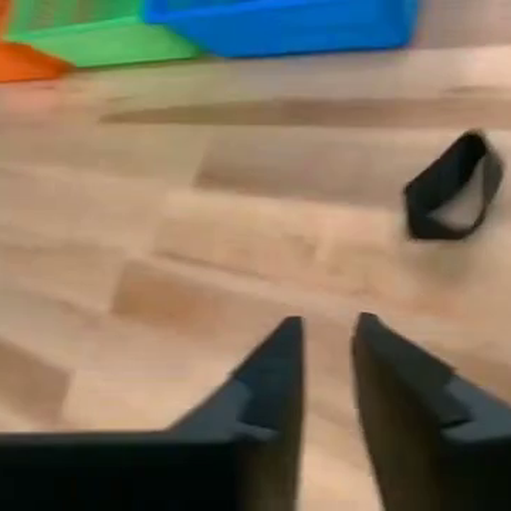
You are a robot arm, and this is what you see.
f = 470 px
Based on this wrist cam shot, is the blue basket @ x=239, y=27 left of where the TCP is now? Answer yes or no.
yes
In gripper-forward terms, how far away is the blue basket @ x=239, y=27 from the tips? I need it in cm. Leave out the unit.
17.5
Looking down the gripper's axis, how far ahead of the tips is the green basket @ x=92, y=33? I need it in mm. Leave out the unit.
223
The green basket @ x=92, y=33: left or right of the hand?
left
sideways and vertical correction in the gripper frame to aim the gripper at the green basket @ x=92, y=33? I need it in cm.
left 13.4, then up 8.6
